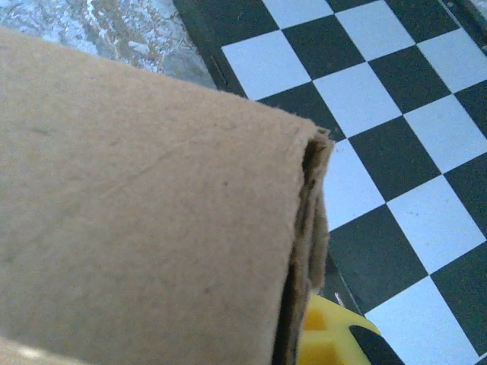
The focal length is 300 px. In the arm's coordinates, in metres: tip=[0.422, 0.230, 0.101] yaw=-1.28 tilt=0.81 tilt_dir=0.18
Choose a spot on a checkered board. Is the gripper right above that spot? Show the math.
Checkered board: at (389, 72)
Where the gripper would land: (237, 295)
Offset right in the image: about 0.094 m
Offset up in the image: about 0.124 m
Image right, in the arm's axes = (cos(yaw), sin(yaw)) = (cos(-1.28), sin(-1.28)) = (0.287, -0.958)
Image up, in the arm's axes = (-sin(yaw), cos(yaw)) = (0.958, 0.287)
Move = offset right * image right + offset up * image up = 0.094 * (0.287, -0.958) + 0.124 * (0.958, 0.287) = (0.146, -0.054) m
New position = tip + move = (0.422, 0.230) + (0.146, -0.054) = (0.568, 0.176) m
Distance to move = sqrt(0.146^2 + (-0.054)^2) = 0.156 m
Lined up (within 0.02 m)? 0.156 >= 0.02, so no
